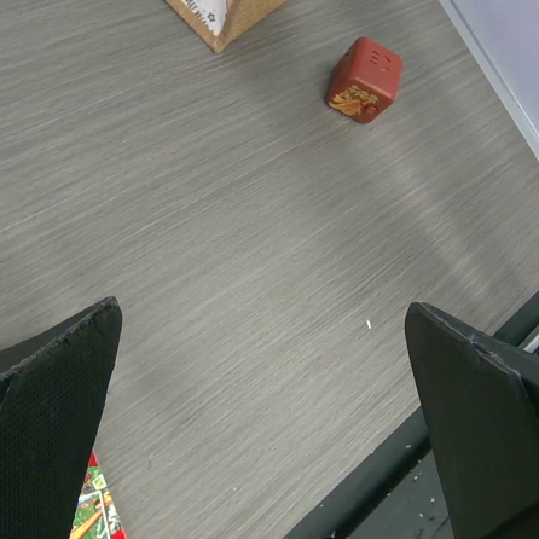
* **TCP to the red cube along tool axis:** 343 mm.
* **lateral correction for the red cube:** Right.
